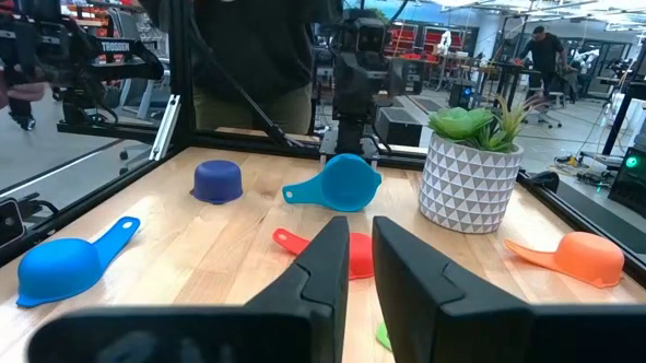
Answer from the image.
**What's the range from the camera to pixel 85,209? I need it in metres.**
0.491

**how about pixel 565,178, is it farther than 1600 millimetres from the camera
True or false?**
true

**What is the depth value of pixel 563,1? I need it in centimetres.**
405.0

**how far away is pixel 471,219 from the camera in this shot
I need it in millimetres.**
500

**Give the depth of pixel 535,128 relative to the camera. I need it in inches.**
178.8

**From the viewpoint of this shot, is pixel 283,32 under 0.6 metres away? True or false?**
false

